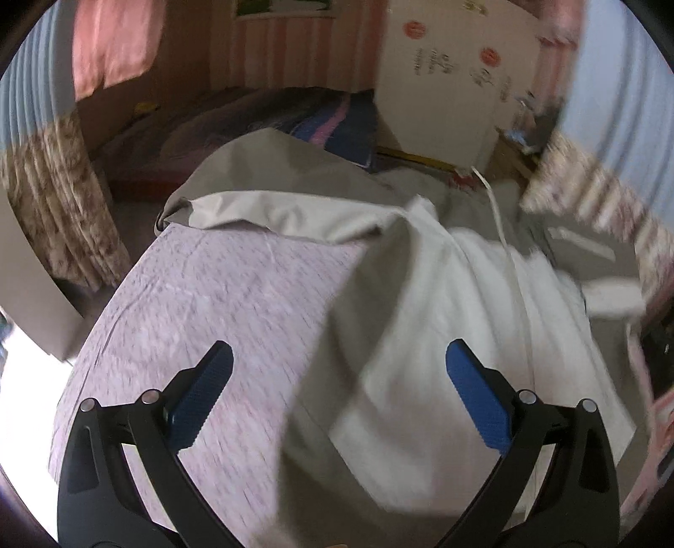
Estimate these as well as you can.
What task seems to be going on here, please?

Folding or spreading out a garment

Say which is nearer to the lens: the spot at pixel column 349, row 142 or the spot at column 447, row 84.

The spot at pixel column 349, row 142.

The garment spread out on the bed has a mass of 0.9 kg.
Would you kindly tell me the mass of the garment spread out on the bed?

The garment has a mass of 0.9 kg.

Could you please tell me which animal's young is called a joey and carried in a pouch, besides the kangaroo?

A koala's young is also called a joey and is carried in a pouch.

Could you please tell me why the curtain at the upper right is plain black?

The curtain at the upper right is actually light blue with a patterned lower part, not plain black.

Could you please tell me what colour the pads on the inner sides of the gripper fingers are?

Blue

